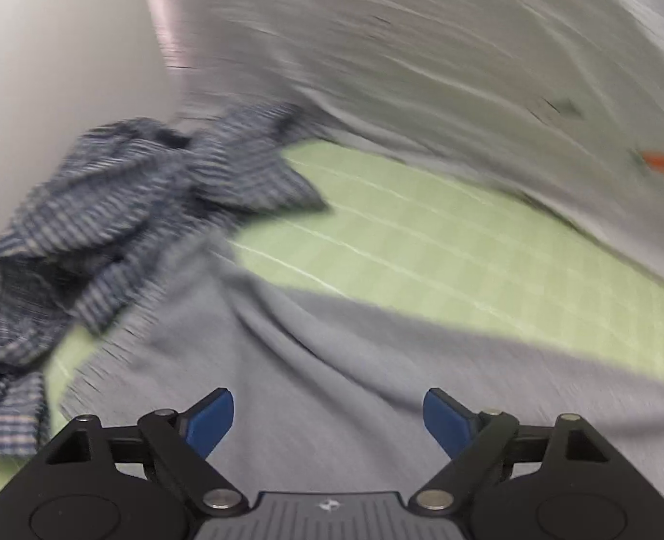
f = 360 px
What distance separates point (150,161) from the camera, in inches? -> 12 in
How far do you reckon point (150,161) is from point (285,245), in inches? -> 6 in
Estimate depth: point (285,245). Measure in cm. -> 30 cm
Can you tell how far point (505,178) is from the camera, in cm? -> 36 cm
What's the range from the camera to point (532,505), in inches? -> 2 in
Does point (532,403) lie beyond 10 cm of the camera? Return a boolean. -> true
